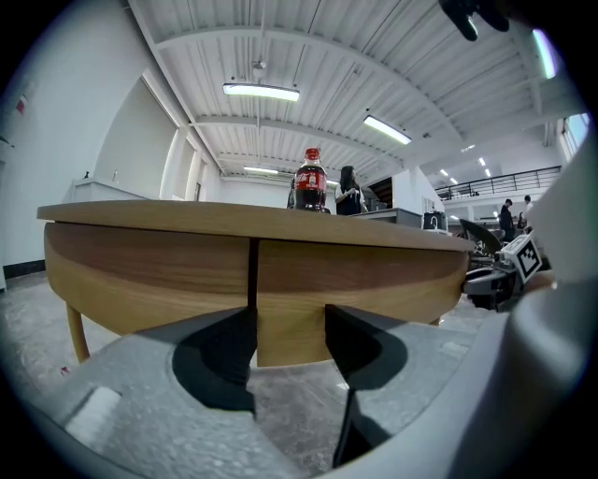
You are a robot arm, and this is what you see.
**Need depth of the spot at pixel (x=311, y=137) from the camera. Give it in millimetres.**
The depth is 3107 mm.

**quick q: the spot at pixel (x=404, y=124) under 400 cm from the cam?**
yes

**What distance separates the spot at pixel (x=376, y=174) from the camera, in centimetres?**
The camera is 432.3 cm from the spot at pixel (x=376, y=174).

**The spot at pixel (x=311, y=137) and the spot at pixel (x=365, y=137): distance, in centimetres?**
Close to 132.6 cm.

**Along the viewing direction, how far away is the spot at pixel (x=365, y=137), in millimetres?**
The camera is 2740 mm from the spot at pixel (x=365, y=137).

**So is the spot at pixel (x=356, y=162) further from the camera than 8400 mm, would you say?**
no

